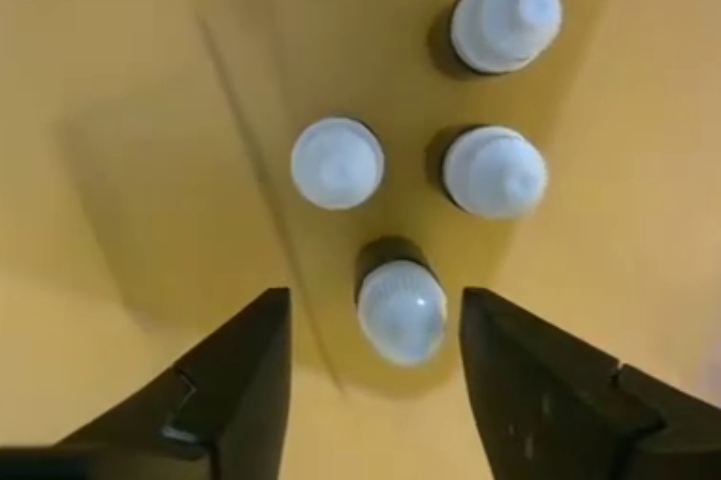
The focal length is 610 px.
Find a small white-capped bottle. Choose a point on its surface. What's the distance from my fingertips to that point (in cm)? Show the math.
Where the fingertips would meet: at (388, 321), depth ≈ 10.9 cm
Small white-capped bottle: at (336, 151), depth ≈ 11.1 cm
Ahead = object depth - fingertip depth = 11.1 - 10.9 = 0.2 cm
Right of the fingertips ≈ -0.9 cm
Down from the fingertips ≈ -3.0 cm
Total distance = √(ahead² + right² + down²) = √(0.2² + (-0.9)² + (-3.0)²) = 3.1 cm
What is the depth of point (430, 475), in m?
0.17
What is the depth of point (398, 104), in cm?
14.8
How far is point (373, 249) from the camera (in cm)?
15.4
